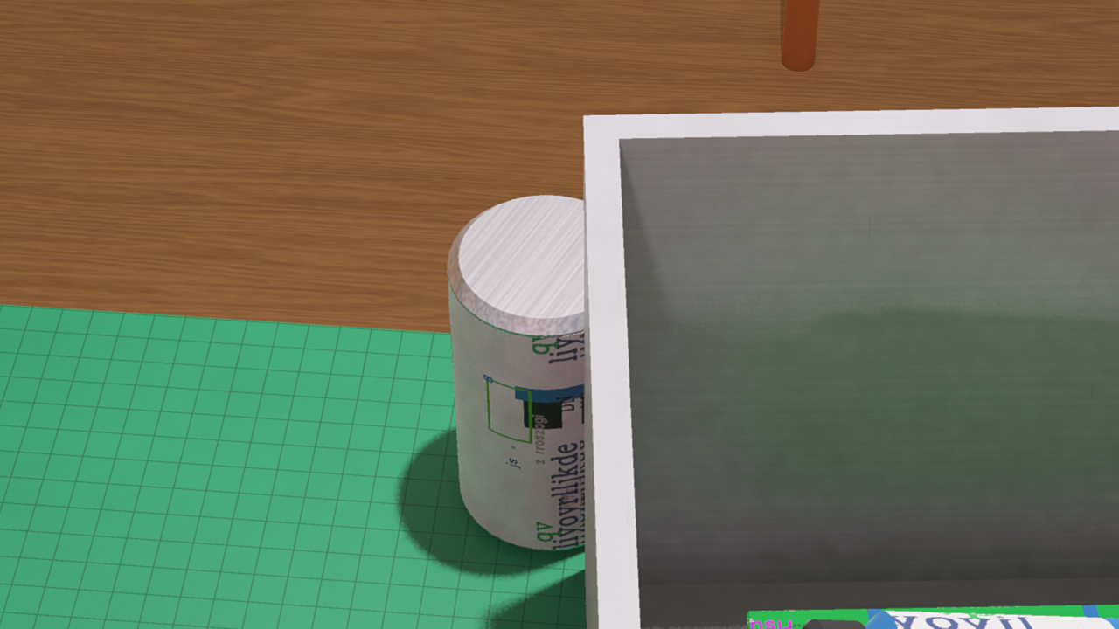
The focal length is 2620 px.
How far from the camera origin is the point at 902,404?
862mm

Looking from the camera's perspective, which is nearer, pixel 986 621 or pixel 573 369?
pixel 986 621

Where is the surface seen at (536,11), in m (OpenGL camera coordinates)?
(-0.020, 0.256, -2.216)

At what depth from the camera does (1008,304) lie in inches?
32.56

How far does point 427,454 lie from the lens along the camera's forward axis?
38.47 inches

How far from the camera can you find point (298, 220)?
80.58 inches

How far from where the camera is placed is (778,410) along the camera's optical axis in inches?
33.96

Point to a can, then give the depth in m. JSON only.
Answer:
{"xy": [521, 369], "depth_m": 0.871}

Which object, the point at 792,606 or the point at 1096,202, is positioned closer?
the point at 1096,202

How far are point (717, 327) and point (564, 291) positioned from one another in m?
0.060

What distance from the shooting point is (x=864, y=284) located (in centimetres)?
81.9

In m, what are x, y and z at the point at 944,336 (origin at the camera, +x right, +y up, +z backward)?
(0.123, -0.007, -0.838)

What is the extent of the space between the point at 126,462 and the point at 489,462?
0.491 ft

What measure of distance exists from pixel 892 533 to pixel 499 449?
0.140m

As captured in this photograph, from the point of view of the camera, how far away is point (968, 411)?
865 millimetres

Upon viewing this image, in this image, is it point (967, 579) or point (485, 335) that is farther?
point (967, 579)

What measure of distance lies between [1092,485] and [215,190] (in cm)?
127.2

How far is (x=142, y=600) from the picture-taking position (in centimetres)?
93.2
